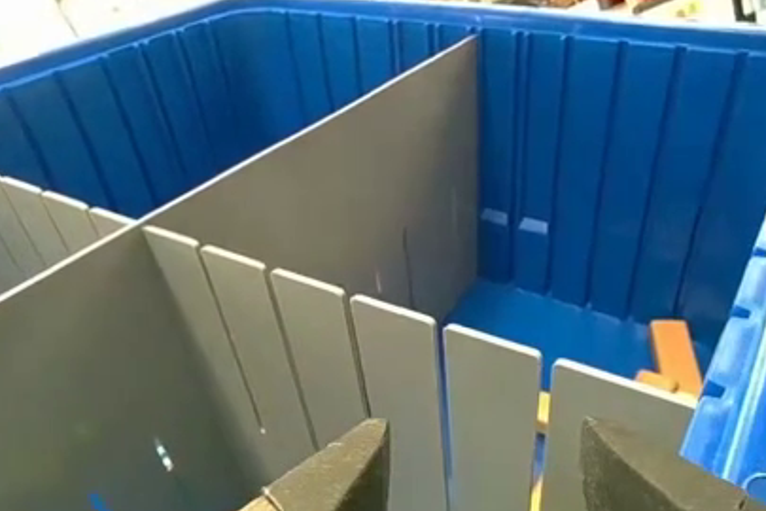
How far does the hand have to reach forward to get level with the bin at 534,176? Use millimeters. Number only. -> 266
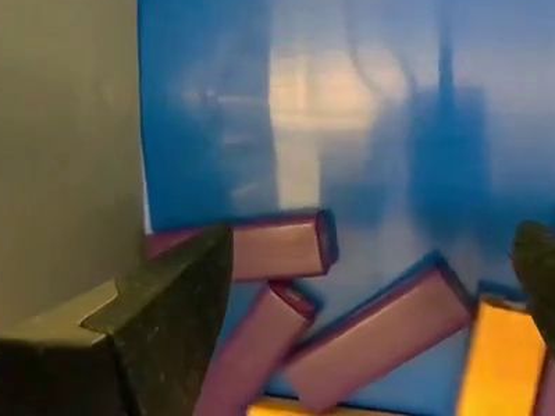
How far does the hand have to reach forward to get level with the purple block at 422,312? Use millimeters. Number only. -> 44
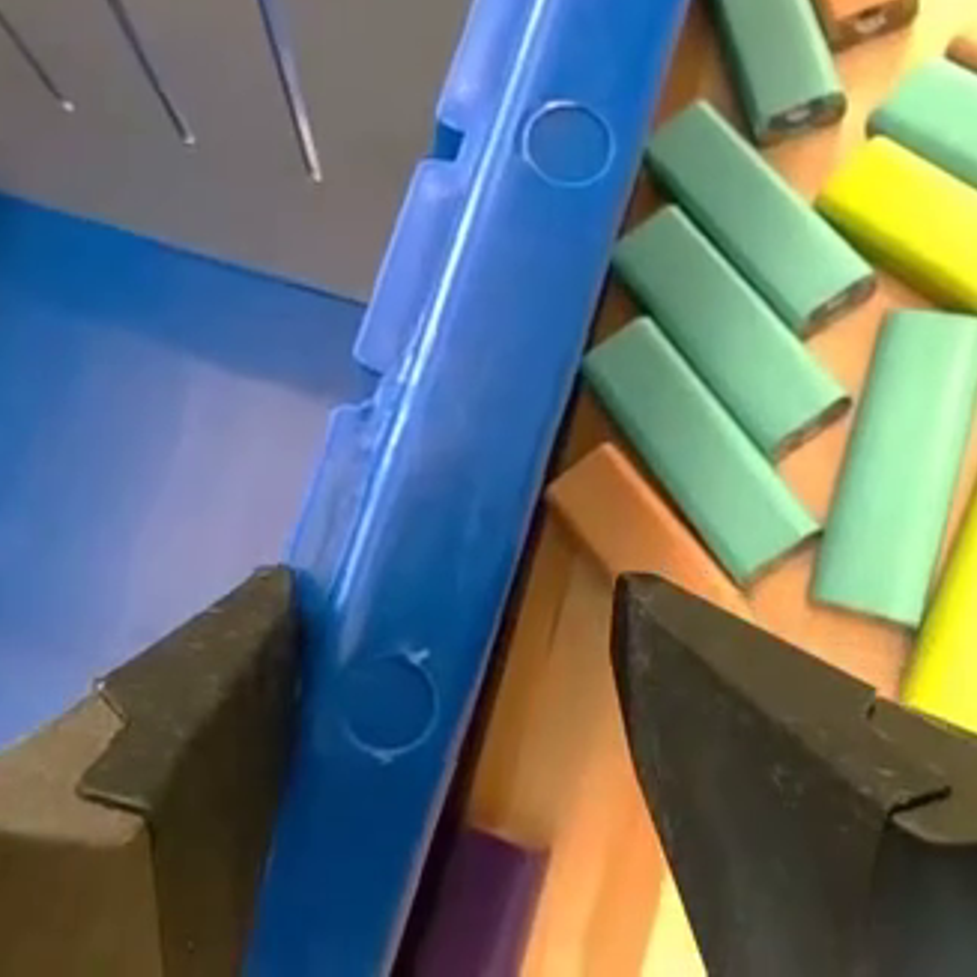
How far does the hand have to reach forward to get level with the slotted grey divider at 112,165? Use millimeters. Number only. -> 160
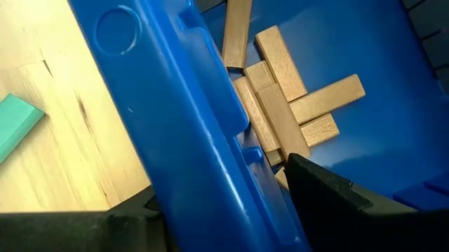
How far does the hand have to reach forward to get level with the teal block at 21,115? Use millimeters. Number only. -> 74
